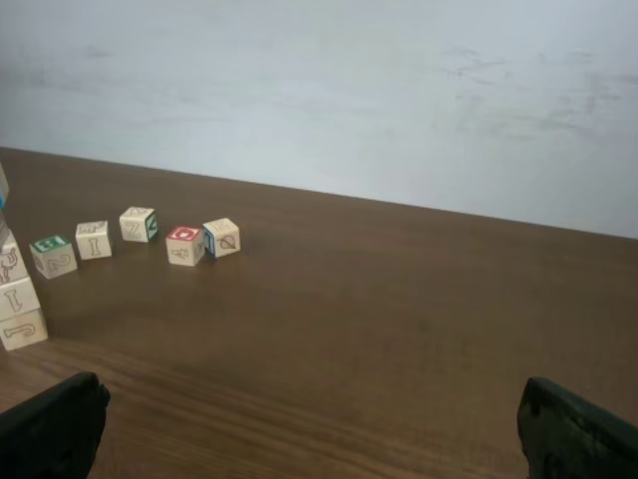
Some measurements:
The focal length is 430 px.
1. How far would my fingertips travel in a straight line to get to the numeral block near (52, 250)? Round it. Say it as you would aloud.
forty-two centimetres
